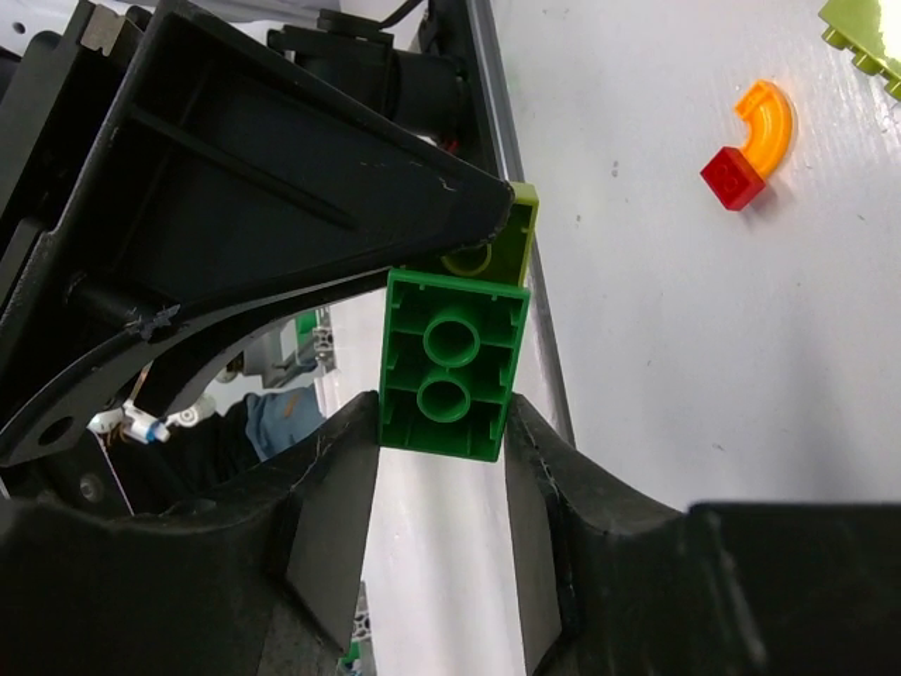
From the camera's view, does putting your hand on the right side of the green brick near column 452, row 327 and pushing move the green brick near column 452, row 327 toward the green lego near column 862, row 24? no
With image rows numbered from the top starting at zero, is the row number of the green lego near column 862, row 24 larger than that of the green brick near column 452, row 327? no
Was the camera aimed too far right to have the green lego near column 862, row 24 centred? no
